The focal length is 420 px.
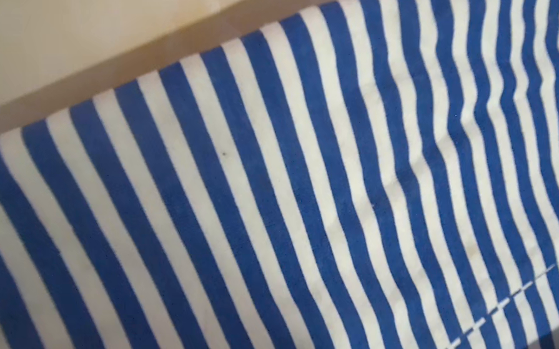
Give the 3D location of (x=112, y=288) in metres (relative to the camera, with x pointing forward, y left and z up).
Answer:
(0.095, 0.037, -0.024)

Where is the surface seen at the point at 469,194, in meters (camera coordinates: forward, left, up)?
(0.117, -0.055, -0.005)

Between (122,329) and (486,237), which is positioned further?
(486,237)

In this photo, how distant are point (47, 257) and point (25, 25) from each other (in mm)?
47

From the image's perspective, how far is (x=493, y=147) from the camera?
0.117 meters

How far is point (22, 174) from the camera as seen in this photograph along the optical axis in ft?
0.294

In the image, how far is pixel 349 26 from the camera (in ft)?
0.333

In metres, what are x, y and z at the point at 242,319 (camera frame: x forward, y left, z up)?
(0.102, 0.009, -0.033)

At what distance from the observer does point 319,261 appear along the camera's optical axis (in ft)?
0.352

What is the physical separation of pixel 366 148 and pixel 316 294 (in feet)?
0.123

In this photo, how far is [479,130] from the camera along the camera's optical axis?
4.53 inches

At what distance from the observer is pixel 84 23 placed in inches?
3.86

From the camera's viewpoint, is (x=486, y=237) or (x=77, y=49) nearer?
(x=77, y=49)

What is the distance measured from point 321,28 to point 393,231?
5.3 centimetres

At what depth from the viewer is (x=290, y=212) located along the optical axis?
0.342 feet

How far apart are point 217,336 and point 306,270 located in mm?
26

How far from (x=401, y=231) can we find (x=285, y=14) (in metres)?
0.061

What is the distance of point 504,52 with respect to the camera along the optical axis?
11.4 centimetres

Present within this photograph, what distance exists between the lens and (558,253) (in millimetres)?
122

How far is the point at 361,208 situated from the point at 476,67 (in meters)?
0.048
